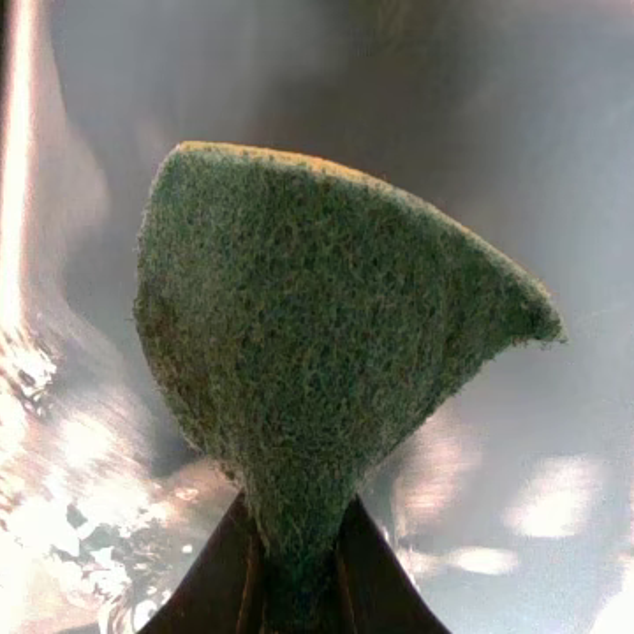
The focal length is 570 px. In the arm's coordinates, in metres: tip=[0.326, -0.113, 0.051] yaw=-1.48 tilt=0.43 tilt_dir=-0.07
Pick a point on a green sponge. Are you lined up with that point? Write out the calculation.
Green sponge: pixel (330, 305)
Going straight down, the gripper lands at: (291, 520)
Error right in the picture ≈ 0.003 m
Error up in the picture ≈ 0.036 m
Picture right, in the arm's axes = (cos(yaw), sin(yaw)) = (cos(-1.48), sin(-1.48)) = (0.091, -0.996)
Picture up, in the arm's axes = (-sin(yaw), cos(yaw)) = (0.996, 0.091)
Move = error right · picture right + error up · picture up = 0.003 · (0.091, -0.996) + 0.036 · (0.996, 0.091) = (0.036, 0.000) m
Goal = tip + move = (0.326, -0.113) + (0.036, 0.000) = (0.362, -0.113) m
Length of the move = √(0.036² + 0.000²) = 0.036 m
Lined up (within 0.02 m)? 0.036 ≥ 0.02, so no
